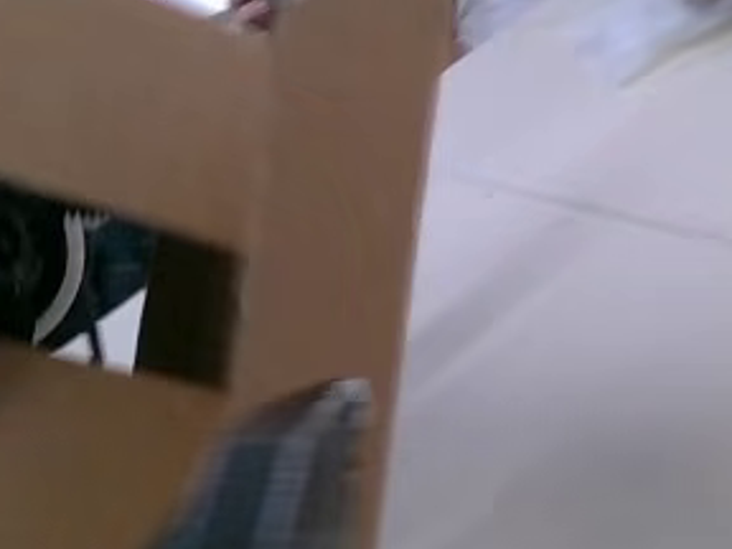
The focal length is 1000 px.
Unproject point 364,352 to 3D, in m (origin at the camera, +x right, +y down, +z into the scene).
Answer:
(0.000, 0.009, 0.116)

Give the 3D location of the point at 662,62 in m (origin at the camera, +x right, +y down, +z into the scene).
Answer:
(0.176, -0.126, 0.581)

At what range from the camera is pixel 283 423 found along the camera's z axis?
0.081 m

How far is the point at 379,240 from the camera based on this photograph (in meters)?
0.117

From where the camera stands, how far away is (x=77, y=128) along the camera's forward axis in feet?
0.551

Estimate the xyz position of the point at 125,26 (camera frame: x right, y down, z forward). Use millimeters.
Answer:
(-38, -40, 170)

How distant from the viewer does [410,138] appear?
118 mm

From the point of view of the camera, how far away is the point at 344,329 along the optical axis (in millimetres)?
116

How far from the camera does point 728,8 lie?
0.574 meters

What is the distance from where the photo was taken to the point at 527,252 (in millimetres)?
476

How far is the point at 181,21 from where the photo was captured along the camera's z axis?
6.79 inches

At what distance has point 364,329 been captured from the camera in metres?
0.116
